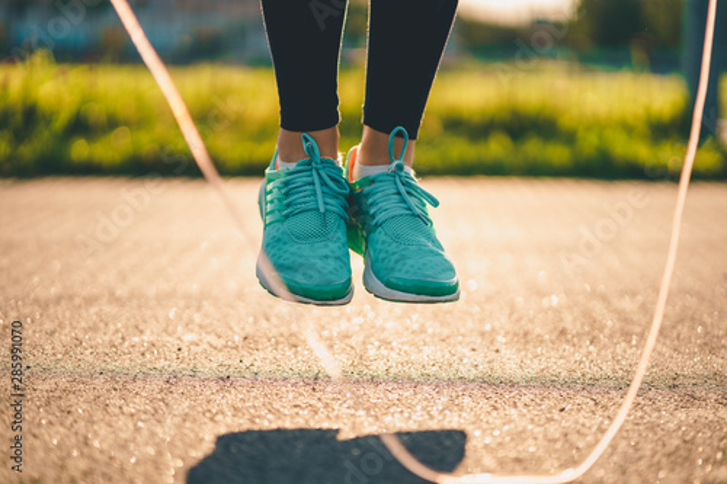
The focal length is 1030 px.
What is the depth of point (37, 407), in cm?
88.0
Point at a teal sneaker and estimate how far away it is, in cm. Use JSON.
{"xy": [397, 234], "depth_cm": 106.2}
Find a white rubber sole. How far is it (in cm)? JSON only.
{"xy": [298, 297], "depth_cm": 99.8}
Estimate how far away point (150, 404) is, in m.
0.890
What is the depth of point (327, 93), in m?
1.072
